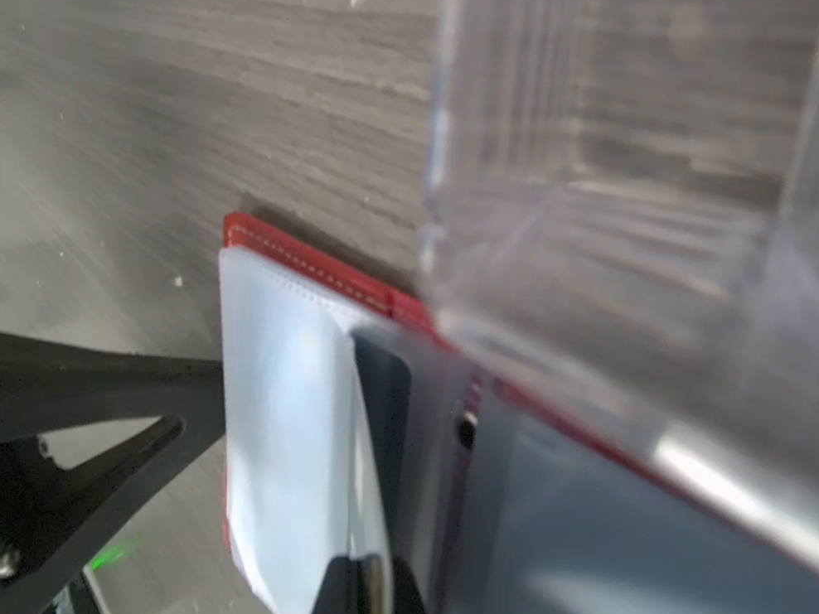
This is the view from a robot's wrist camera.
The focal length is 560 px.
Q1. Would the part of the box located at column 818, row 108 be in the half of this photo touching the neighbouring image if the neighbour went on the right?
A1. yes

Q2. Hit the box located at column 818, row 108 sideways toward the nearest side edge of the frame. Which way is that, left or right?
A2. right

